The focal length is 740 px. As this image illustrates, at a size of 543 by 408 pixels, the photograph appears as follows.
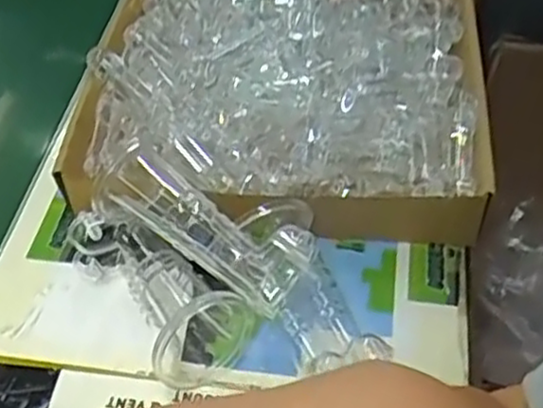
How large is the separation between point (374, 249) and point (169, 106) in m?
0.184

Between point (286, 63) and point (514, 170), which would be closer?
point (286, 63)

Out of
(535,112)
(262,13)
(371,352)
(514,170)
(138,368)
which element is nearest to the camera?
(371,352)

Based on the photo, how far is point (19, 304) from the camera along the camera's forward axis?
20.09 inches

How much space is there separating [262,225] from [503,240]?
0.505 metres

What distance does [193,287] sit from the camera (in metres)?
0.475

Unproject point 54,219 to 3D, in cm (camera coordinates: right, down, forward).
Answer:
(-16.5, 1.2, 55.4)

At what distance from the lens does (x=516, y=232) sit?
0.891m

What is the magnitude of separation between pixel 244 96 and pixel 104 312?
0.600ft

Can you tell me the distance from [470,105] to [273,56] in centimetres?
14.9

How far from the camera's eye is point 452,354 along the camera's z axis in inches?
18.83

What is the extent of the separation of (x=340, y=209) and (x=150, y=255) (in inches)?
5.27

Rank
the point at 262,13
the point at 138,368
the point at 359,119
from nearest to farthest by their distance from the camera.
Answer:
the point at 138,368
the point at 359,119
the point at 262,13

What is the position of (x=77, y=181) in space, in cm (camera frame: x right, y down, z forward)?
(-14.0, -1.6, 52.8)

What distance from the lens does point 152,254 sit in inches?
19.04

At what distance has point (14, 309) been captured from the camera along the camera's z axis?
50.7cm

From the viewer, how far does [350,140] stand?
508mm

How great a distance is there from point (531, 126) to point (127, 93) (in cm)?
53.1

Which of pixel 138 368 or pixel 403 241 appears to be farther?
pixel 403 241

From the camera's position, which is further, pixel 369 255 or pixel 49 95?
pixel 49 95

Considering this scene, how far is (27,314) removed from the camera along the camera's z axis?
50.4 cm

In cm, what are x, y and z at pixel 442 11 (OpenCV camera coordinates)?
(14.8, -16.6, 64.2)

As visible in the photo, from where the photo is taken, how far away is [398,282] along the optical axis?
51.4 centimetres
